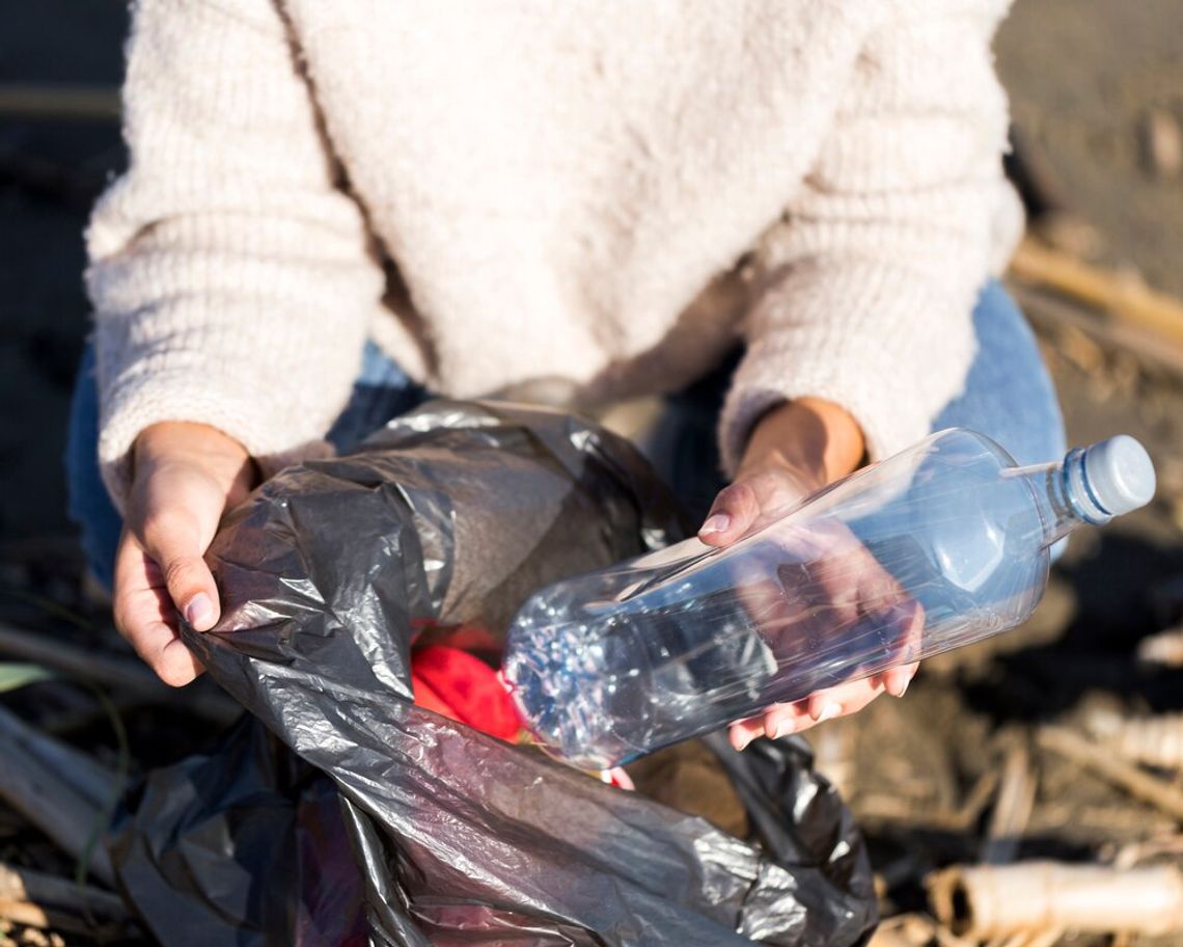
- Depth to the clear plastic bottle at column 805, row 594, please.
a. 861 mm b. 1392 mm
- a.
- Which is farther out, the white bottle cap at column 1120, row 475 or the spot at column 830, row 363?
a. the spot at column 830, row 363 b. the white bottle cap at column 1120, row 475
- a.
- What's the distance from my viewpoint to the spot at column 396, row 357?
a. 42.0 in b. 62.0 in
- a.
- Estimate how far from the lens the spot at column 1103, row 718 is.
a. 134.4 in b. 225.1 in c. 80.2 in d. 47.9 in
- d.
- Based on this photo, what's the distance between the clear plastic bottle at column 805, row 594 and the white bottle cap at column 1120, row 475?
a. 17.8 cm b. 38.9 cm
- a.
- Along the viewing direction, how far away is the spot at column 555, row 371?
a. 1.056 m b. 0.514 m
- a.
